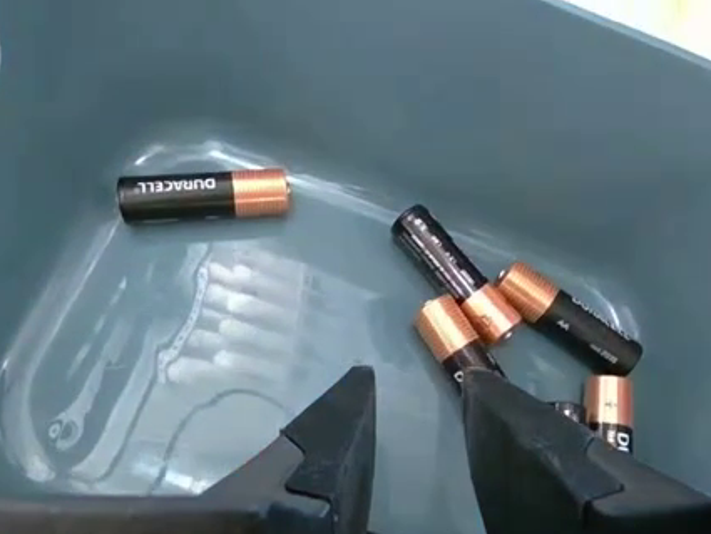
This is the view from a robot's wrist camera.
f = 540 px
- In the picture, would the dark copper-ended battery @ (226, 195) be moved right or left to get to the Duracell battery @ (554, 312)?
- Right.
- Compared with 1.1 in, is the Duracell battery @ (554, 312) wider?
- No.
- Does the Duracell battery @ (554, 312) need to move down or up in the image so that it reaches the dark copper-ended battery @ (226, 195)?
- Up.
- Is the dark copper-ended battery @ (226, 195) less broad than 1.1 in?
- Yes.
